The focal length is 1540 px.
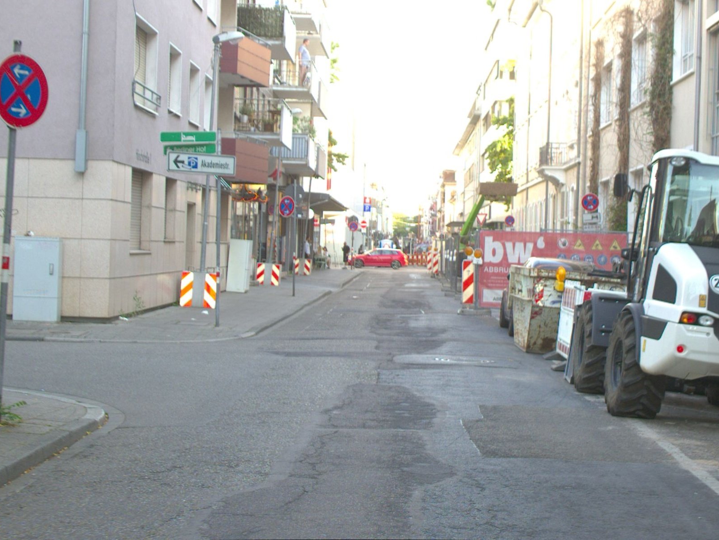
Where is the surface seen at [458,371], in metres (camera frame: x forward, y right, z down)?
(20.47, 1.32, 1.34)

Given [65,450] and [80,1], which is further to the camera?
[80,1]

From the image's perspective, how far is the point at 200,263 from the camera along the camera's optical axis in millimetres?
36900

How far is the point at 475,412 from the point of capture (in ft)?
51.8

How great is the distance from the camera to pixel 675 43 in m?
38.6

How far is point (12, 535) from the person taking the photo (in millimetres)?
8846

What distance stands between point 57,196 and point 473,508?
17732 millimetres

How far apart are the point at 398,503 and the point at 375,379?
30.0 ft

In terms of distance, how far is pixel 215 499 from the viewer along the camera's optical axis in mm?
9881

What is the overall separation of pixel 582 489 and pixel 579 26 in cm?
5605

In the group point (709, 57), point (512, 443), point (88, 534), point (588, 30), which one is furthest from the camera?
point (588, 30)

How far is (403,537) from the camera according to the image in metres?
8.80

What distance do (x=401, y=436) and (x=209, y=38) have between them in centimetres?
2352

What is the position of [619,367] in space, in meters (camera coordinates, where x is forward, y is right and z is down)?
(16.14, 2.72, 1.01)

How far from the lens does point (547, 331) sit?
2213cm

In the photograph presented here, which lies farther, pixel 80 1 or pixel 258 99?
pixel 258 99

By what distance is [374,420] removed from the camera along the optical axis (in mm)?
14793

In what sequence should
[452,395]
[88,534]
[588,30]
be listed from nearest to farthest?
[88,534] < [452,395] < [588,30]

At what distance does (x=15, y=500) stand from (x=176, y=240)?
2390 centimetres

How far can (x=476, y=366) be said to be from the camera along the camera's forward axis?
21.7 m

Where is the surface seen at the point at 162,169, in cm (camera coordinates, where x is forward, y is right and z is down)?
(3011, -386, -195)

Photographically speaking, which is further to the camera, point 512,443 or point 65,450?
point 512,443

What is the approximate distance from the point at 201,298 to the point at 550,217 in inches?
1720
